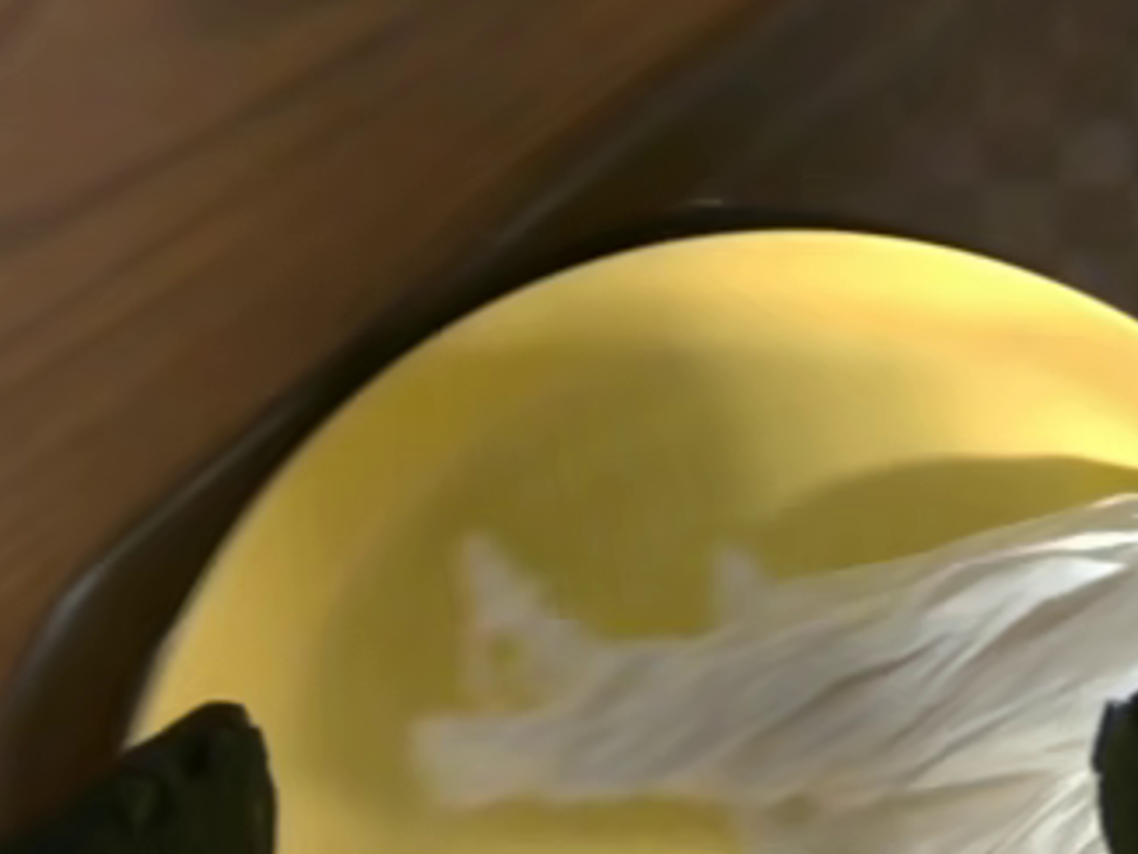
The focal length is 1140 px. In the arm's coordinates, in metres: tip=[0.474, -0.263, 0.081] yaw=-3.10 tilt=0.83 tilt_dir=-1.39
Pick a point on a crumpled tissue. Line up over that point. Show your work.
Crumpled tissue: pixel (950, 705)
Spot straight below the gripper: (730, 768)
Offset right in the image ≈ 0.027 m
Offset up in the image ≈ 0.008 m
Image right, in the arm's axes = (cos(yaw), sin(yaw)) = (cos(-3.10), sin(-3.10)) = (-0.999, -0.042)
Image up, in the arm's axes = (-sin(yaw), cos(yaw)) = (0.042, -0.999)
Move = offset right · image right + offset up · image up = 0.027 · (-0.999, -0.042) + 0.008 · (0.042, -0.999) = (-0.027, -0.009) m
Goal = tip + move = (0.474, -0.263) + (-0.027, -0.009) = (0.447, -0.272) m
Distance to move = √((-0.027)² + (-0.009)²) = 0.028 m
Already lined up (within 0.02 m)? 0.028 ≥ 0.02, so no
